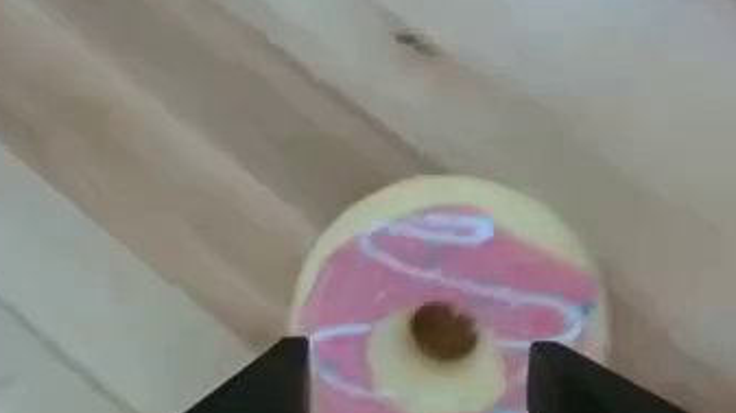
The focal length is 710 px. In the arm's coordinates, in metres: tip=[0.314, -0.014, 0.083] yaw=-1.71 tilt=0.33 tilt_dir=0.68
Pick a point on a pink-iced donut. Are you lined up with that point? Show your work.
Pink-iced donut: pixel (446, 337)
Going straight down, the gripper lands at: (464, 290)
Offset right in the image ≈ -0.005 m
Offset up in the image ≈ -0.016 m
Image right, in the arm's axes = (cos(yaw), sin(yaw)) = (cos(-1.71), sin(-1.71)) = (-0.139, -0.990)
Image up, in the arm's axes = (-sin(yaw), cos(yaw)) = (0.990, -0.139)
Move = offset right × image right + offset up × image up = -0.005 × (-0.139, -0.990) + (-0.016) × (0.990, -0.139) = (-0.015, 0.007) m
Target = tip + move = (0.314, -0.014) + (-0.015, 0.007) = (0.299, -0.007) m
Distance to move = √((-0.015)² + 0.007²) = 0.017 m
Lined up (within 0.02 m)? 0.017 < 0.02, so yes
